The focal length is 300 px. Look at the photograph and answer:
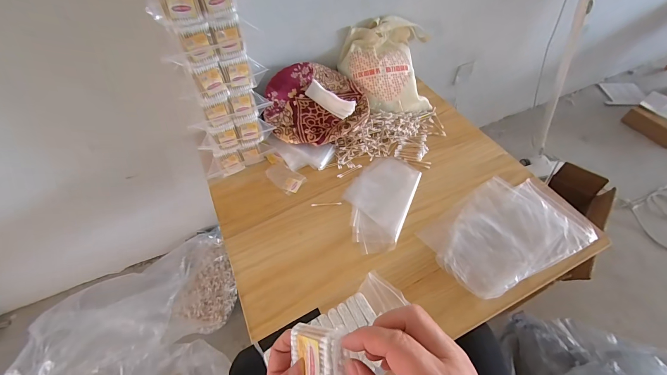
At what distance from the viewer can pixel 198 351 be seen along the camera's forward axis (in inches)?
33.95

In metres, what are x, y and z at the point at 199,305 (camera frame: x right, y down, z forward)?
(-0.442, 0.389, 0.972)

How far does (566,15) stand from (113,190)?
5.760ft

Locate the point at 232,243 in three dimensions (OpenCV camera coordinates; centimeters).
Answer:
(-22.6, 12.4, 65.9)

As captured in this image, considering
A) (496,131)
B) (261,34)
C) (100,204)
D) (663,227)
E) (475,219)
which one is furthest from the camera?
(496,131)

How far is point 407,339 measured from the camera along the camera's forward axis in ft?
0.630

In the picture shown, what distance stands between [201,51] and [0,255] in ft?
3.727

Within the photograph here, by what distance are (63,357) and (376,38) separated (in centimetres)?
120.8

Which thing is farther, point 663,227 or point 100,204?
point 663,227

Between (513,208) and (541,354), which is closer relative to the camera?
(513,208)

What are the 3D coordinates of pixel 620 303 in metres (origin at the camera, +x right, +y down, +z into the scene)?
(1.001, 0.406, 1.031)

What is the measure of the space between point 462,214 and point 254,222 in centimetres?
48.5

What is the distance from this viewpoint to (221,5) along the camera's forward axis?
504 millimetres

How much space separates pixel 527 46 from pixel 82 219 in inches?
72.12

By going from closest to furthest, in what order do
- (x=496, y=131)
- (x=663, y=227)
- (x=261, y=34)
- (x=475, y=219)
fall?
(x=475, y=219) → (x=261, y=34) → (x=663, y=227) → (x=496, y=131)

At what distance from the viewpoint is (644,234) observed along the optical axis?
119.2 cm

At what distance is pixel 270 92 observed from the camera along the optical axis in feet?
2.601

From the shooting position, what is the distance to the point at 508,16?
3.799ft

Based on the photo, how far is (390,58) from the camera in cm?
85.5

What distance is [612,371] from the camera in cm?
71.4

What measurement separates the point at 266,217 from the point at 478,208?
0.500 meters

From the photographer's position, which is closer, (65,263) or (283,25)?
(283,25)

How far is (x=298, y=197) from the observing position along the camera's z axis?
740 mm
